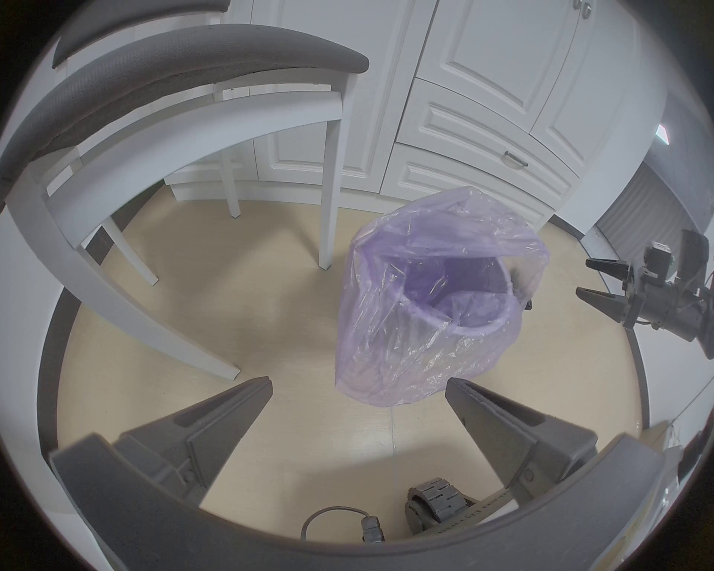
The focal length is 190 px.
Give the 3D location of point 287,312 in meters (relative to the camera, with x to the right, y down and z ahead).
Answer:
(-0.155, 0.058, 0.417)

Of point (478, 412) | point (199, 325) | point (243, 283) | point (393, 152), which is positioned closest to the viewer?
point (478, 412)

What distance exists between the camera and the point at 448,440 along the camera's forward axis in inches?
12.33

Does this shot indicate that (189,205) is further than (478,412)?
Yes

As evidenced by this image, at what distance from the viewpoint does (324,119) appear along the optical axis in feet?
0.63

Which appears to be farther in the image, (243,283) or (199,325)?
(243,283)

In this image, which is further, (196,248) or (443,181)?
(443,181)

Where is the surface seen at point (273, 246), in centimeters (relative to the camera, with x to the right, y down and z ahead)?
(-23.3, -11.3, 51.2)

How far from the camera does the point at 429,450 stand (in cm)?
30.0

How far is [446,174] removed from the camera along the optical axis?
1.744ft

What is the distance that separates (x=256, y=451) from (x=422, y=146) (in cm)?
81.4

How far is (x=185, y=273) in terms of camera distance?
1.357 feet

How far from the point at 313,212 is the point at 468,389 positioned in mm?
654

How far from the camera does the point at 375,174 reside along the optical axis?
1.796ft

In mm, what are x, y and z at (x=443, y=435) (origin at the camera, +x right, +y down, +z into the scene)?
(184, 314, 319)

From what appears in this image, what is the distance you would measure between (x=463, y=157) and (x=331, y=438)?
78.6 cm

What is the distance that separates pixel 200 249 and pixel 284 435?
0.53 m

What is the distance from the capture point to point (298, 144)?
0.46m

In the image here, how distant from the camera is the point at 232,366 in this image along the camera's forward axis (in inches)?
12.00

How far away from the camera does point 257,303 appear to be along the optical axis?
0.41 meters

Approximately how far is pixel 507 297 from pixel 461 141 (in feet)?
1.59

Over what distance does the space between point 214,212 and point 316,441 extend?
0.74m

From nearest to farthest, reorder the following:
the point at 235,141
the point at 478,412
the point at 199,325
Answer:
the point at 478,412, the point at 235,141, the point at 199,325
